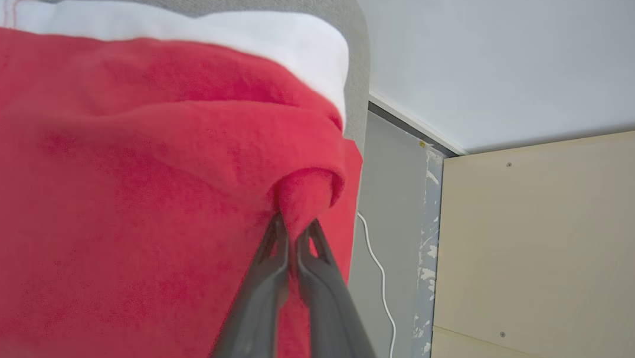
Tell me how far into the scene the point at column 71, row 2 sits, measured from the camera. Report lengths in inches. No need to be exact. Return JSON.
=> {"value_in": 7}
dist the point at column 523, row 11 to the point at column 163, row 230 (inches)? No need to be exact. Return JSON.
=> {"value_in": 24}
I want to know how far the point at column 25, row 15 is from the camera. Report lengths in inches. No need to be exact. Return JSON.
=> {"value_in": 6}
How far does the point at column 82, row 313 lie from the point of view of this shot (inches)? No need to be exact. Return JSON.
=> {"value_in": 5}
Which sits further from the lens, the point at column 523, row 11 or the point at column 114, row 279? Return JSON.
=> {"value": "point at column 523, row 11"}
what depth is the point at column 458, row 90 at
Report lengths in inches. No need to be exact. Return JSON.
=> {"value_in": 27}
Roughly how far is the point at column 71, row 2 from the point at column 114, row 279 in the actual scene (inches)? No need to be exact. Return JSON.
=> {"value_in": 7}
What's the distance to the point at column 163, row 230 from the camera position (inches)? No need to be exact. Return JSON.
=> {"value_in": 6}
